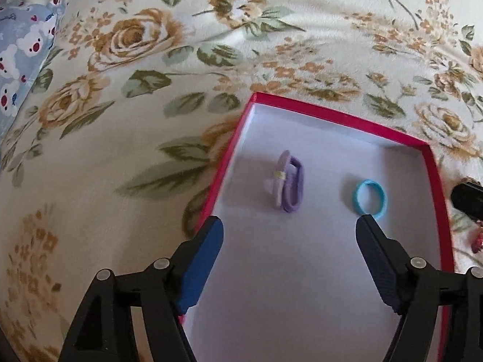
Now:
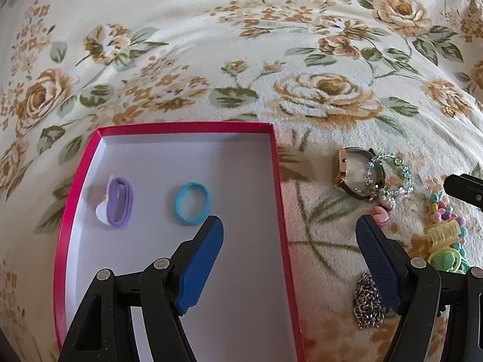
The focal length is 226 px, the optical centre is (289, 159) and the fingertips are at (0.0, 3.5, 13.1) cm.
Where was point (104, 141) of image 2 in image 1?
[251, 108]
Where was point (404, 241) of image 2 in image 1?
out of view
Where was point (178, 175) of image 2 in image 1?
[349, 168]
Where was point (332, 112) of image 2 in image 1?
[456, 145]
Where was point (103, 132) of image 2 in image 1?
[258, 98]
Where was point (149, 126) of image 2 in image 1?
[316, 110]
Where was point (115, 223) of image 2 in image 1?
[292, 207]
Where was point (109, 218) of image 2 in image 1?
[285, 200]
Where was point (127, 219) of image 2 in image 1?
[301, 204]
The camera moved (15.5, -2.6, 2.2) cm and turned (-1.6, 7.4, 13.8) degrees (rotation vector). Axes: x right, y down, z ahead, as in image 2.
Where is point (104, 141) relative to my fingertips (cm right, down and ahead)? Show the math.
Match in image 1: (251, 108)
Lens distortion: too large to triangulate
Depth ≈ 21.8 cm
Right of the camera ≈ -24.0 cm
Down from the camera ≈ -2.3 cm
Offset = (right, down, depth) − fingertips = (-24.0, -2.3, 21.8) − (0.0, 3.5, 13.1) = (-24.0, -5.8, 8.7) cm
Is that point where the fingertips would close? no
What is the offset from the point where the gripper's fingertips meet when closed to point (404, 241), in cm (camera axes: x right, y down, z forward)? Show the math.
Match in image 1: out of view, so can't triangulate
Depth ≈ 20.7 cm
Right of the camera ≈ 12.3 cm
Down from the camera ≈ 8.8 cm
Offset = (right, down, depth) − fingertips = (12.3, 8.8, 20.7) − (0.0, 3.5, 13.1) = (12.3, 5.3, 7.6) cm
Is that point where the fingertips would close? no
